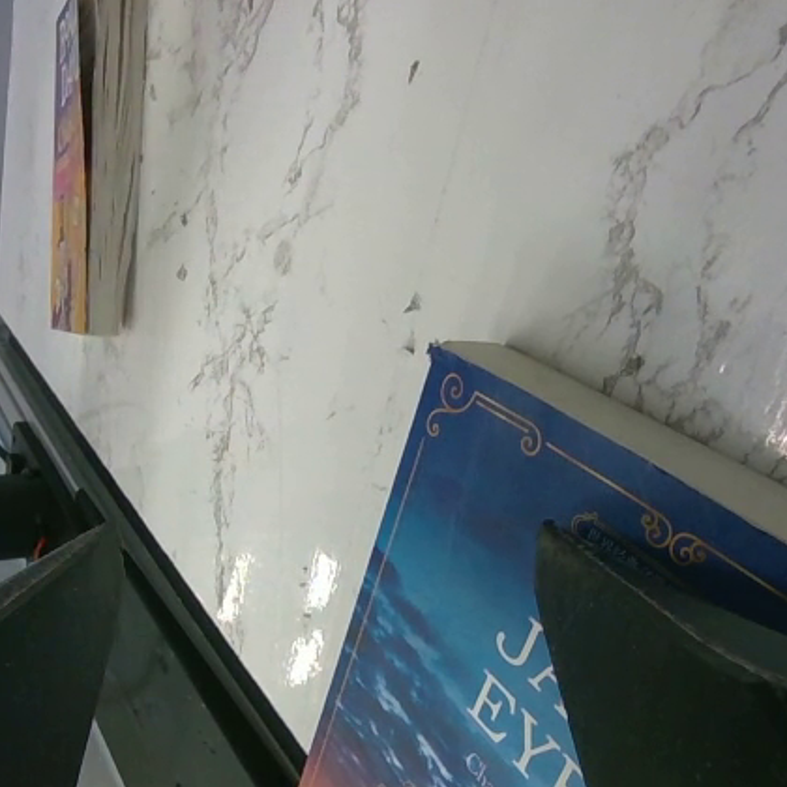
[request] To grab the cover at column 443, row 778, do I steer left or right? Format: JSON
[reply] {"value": "right"}
